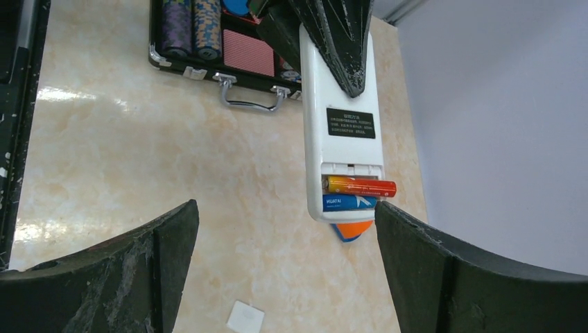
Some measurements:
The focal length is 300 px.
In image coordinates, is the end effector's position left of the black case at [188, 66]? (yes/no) no
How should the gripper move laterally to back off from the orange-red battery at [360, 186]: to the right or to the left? left
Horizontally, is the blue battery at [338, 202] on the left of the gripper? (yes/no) no
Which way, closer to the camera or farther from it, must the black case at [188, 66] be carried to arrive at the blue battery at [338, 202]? closer
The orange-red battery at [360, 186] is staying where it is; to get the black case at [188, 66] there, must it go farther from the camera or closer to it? closer
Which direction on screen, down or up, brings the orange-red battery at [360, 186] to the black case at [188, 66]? up
